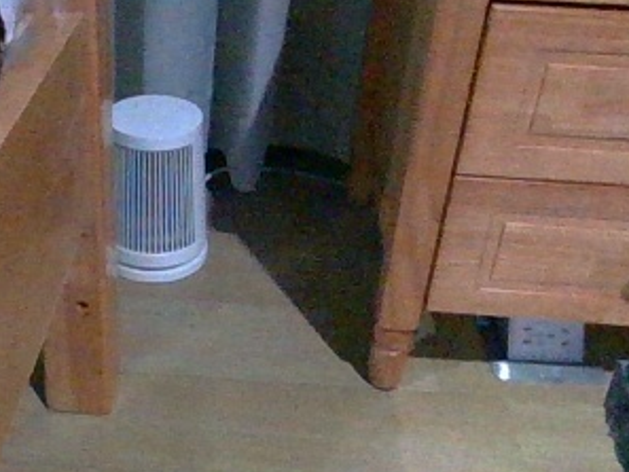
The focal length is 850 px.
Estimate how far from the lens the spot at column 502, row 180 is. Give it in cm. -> The spot at column 502, row 180 sits about 71.6 cm away.
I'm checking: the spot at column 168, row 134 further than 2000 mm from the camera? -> no
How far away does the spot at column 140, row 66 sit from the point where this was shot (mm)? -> Roughly 894 mm from the viewpoint.
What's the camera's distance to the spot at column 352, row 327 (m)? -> The depth is 0.924 m.
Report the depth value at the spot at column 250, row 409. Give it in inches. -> It's roughly 32.1 in from the lens.
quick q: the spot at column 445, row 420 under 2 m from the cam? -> yes
